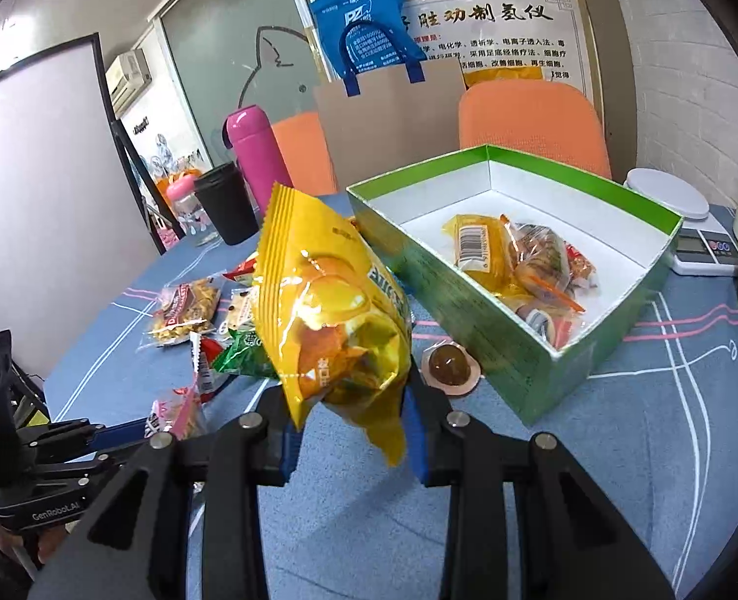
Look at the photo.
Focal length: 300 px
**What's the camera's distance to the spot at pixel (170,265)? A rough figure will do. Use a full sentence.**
The spot at pixel (170,265) has a depth from the camera of 0.48 m.

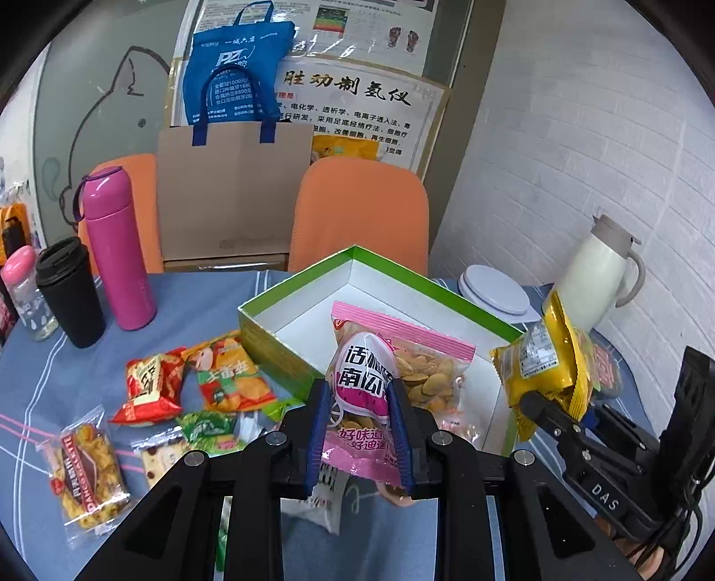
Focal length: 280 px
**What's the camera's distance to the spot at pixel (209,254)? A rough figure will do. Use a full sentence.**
The spot at pixel (209,254) has a depth from the camera of 0.69 m.

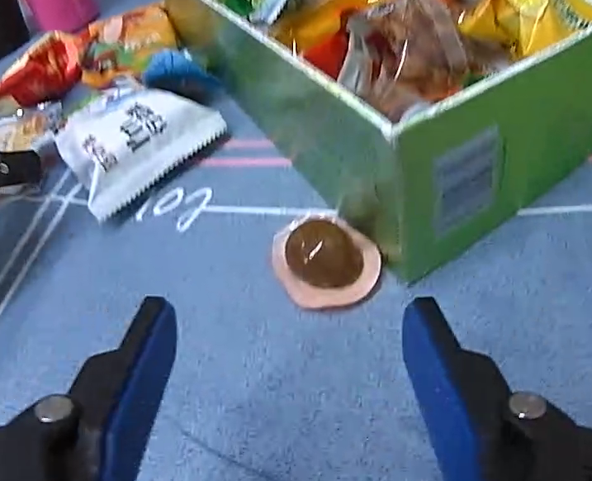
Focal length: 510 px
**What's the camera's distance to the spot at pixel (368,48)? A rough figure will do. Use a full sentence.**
The spot at pixel (368,48) has a depth from the camera of 0.20 m.

